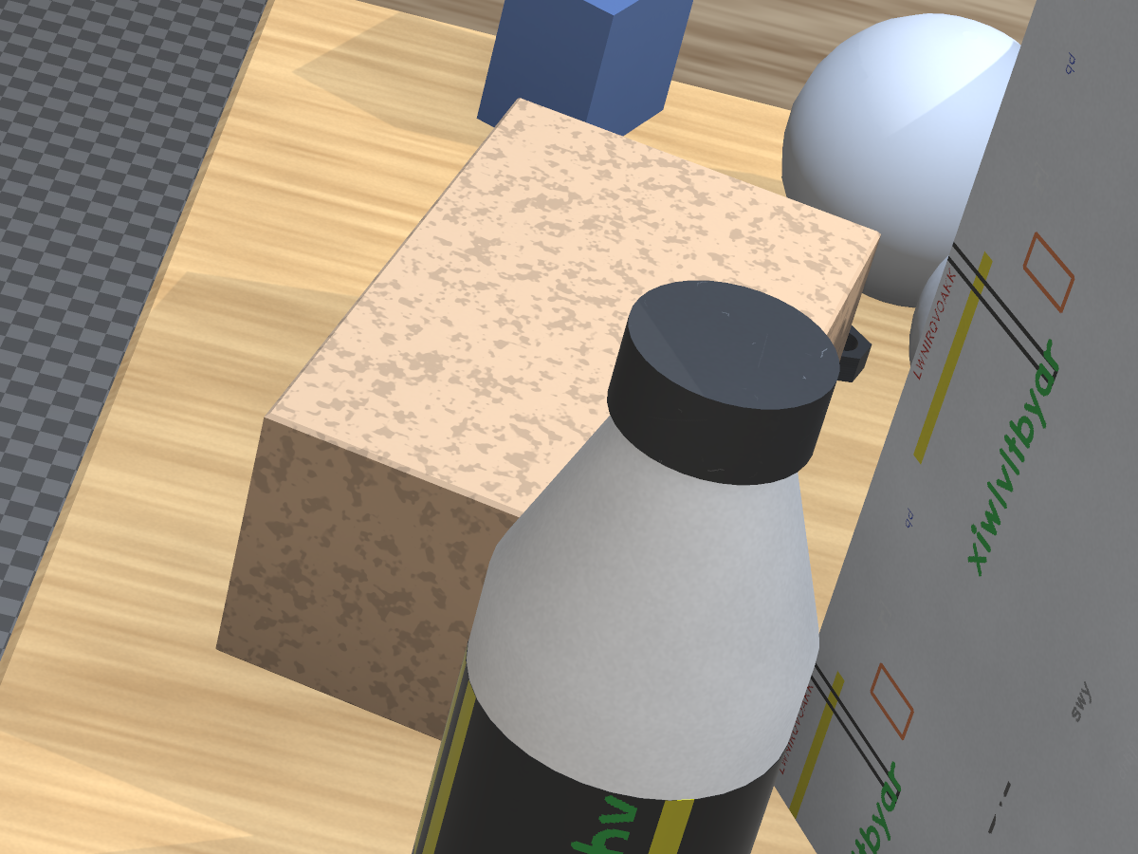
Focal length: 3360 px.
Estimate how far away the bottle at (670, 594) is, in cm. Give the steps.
Physical size: about 4.8 cm
Edge pixels: (495, 548), (819, 633)
Size in pixels = sqrt((819 - 495)^2 + (633 - 548)^2) = 335 px
Distance from the camera = focal length * physical size / size in pixels = 3360 * 4.8 / 335 = 48.1 cm
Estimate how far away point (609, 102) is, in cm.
79.2
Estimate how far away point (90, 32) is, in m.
2.425
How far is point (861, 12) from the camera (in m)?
1.110
